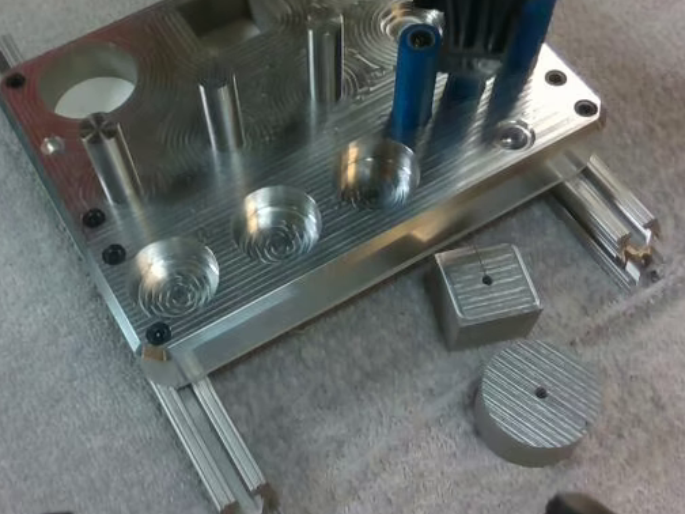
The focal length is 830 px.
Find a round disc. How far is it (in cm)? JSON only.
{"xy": [536, 401], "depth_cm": 34.1}
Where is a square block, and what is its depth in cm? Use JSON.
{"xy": [485, 294], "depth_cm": 36.1}
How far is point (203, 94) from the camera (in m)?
0.343
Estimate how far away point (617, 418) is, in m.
0.363
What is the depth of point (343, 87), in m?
0.387
